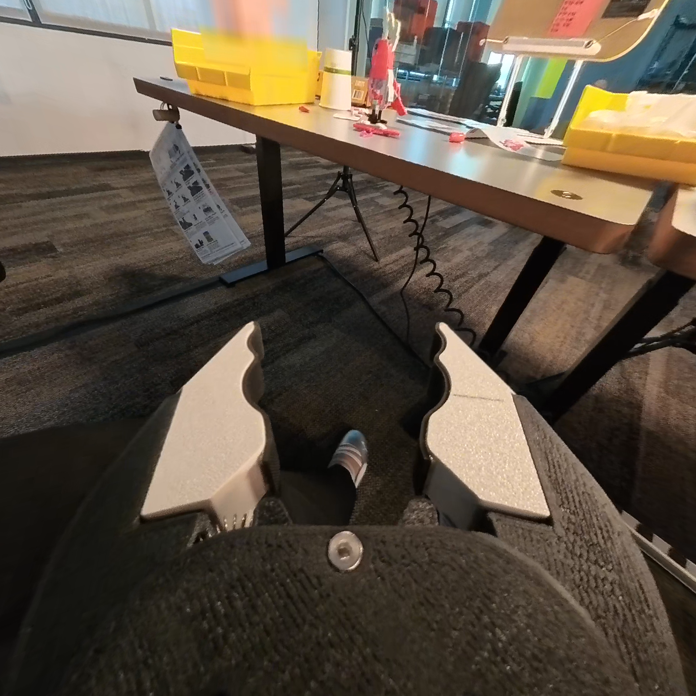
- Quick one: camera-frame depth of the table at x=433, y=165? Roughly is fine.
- Estimated at 39 centimeters.
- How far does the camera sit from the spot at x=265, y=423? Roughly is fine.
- I'd say 8 centimeters.
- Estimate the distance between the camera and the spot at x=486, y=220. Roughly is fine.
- 232 centimeters, roughly.
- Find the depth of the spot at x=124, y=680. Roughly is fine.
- About 4 centimeters from the camera.
